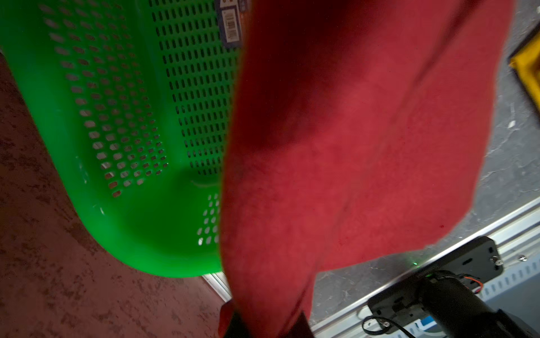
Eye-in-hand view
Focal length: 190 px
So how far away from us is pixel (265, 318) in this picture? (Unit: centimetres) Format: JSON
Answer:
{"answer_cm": 6.4}
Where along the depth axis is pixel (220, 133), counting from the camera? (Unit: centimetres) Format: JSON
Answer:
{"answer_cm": 21.7}
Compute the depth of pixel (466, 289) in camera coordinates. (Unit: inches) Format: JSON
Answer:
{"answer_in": 9.7}
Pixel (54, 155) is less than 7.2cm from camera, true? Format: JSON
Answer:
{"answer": false}
